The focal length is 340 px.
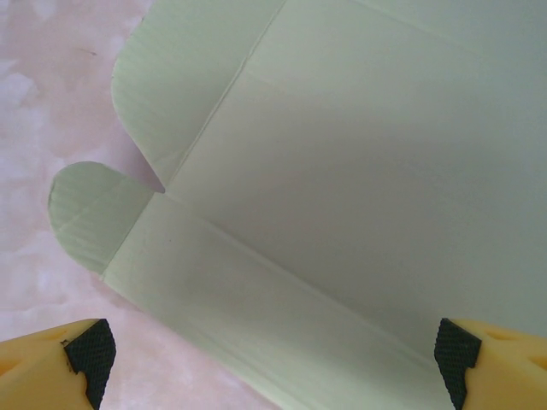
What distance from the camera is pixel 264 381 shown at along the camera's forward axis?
4.63 inches

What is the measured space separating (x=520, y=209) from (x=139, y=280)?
0.457 ft

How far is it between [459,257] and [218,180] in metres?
0.09

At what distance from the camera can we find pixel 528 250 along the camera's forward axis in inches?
4.43

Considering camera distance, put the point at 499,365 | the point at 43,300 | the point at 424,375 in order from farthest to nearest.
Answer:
the point at 43,300, the point at 424,375, the point at 499,365

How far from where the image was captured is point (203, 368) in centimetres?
12.1

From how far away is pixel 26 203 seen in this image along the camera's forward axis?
0.14 meters

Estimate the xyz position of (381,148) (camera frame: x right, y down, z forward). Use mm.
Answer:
(40, -22, 123)

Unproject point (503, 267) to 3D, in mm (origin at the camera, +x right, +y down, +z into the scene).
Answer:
(78, 20, 113)

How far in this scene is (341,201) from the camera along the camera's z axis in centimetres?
12.3

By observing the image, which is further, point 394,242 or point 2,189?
point 2,189

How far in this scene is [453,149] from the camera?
120 millimetres

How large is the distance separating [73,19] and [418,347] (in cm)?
19.4

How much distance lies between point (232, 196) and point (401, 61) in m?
0.08

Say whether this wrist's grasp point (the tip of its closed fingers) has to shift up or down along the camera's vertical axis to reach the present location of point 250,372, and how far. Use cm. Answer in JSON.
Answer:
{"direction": "down", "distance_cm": 2.3}

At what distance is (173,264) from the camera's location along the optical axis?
5.01 inches

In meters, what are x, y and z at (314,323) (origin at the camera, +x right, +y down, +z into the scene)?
(0.015, 0.040, 0.118)

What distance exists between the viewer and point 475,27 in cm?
12.5

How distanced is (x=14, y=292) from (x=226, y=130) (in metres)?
0.11

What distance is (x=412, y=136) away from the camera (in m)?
0.12

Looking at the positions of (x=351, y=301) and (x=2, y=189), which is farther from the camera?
(x=2, y=189)

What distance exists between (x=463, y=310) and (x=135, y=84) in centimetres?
15.2

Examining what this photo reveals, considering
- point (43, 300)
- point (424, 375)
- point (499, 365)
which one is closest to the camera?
point (499, 365)

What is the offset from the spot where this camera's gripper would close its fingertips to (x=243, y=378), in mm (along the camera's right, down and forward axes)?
(-11, 25, 25)

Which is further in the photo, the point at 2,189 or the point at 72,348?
the point at 2,189

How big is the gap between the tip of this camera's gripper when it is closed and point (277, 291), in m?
0.03

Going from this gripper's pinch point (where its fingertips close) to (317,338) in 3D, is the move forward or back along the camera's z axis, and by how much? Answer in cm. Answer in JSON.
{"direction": "forward", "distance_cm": 2.4}
